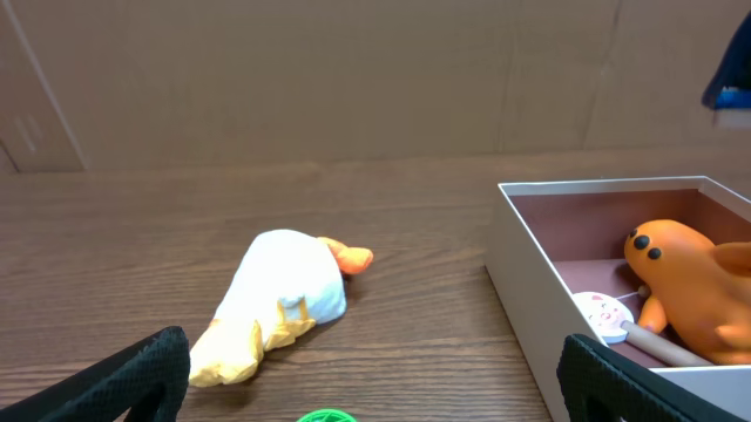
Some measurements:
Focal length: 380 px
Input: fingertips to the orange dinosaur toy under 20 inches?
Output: Yes
